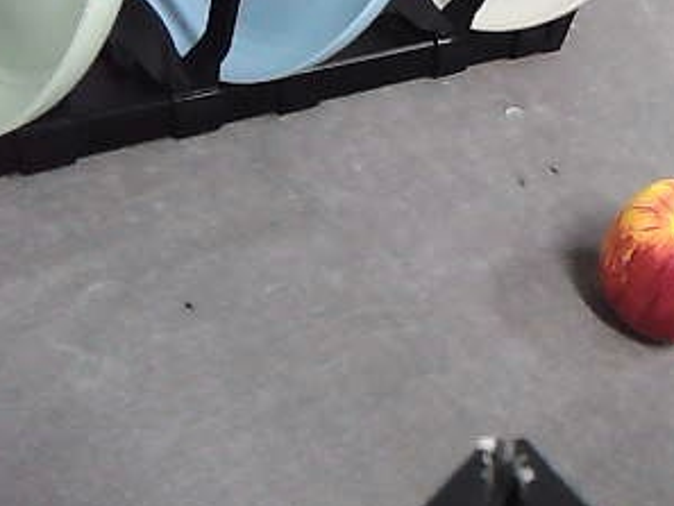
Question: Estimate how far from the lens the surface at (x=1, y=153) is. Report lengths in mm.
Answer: 465 millimetres.

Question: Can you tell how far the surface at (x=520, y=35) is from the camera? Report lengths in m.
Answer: I'd estimate 0.595 metres.

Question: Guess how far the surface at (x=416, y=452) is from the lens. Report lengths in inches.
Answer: Approximately 16.3 inches.

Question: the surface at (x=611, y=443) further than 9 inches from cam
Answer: yes

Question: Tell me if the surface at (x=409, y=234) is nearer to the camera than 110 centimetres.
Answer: yes

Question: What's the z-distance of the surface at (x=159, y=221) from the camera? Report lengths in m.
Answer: About 0.473 metres from the camera.

